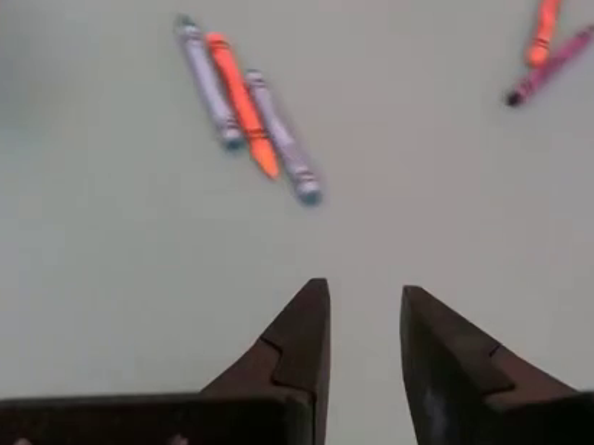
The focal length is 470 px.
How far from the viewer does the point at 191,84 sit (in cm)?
25.7

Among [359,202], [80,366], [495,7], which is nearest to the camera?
[80,366]

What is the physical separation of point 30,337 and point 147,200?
0.079 m

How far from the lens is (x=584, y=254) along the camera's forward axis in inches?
9.20

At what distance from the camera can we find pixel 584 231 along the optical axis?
238 mm

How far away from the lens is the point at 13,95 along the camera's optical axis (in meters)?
0.250

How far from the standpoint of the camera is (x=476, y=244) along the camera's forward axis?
0.233 meters

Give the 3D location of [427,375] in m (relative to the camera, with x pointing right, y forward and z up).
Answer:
(0.024, 0.085, -0.028)

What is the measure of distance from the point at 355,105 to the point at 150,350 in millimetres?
162

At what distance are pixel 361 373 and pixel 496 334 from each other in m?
0.069

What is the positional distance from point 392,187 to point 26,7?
226mm

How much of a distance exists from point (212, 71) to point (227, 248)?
99mm

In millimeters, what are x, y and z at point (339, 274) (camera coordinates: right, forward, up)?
(21, 225, -25)

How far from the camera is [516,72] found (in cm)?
27.0

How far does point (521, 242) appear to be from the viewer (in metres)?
0.234

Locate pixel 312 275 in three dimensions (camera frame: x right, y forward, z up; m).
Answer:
(0.008, 0.225, -0.026)

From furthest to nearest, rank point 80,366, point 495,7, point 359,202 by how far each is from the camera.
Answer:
point 495,7
point 359,202
point 80,366

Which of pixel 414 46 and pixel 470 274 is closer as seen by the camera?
pixel 470 274

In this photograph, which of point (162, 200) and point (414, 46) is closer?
point (162, 200)

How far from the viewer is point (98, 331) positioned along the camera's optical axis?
213 millimetres

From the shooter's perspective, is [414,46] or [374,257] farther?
[414,46]

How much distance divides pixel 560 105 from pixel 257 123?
175mm

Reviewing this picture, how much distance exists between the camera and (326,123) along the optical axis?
0.829 feet
